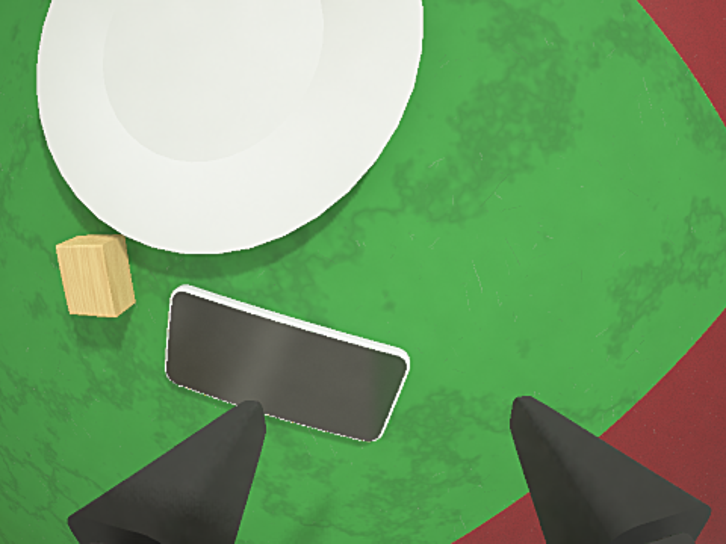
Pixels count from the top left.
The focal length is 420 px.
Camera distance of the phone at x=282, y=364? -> 26.2 centimeters
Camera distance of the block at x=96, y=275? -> 22.7 centimeters
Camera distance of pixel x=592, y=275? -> 24.2 centimeters
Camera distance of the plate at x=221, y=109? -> 21.7 centimeters
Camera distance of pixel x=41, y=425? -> 31.3 centimeters
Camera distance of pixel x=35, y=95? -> 21.8 centimeters
